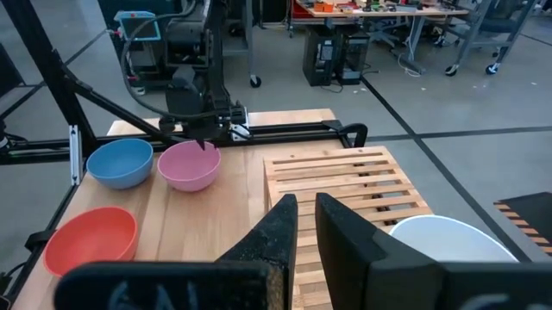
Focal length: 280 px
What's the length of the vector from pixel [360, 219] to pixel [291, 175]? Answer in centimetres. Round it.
Approx. 42 centimetres
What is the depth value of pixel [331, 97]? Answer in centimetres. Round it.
Approx. 297 centimetres
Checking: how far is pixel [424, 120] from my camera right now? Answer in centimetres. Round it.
Approx. 264 centimetres
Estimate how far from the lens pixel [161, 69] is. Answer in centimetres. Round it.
Approx. 298 centimetres
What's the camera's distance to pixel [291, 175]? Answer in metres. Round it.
Approx. 0.50 metres
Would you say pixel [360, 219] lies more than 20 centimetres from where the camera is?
No
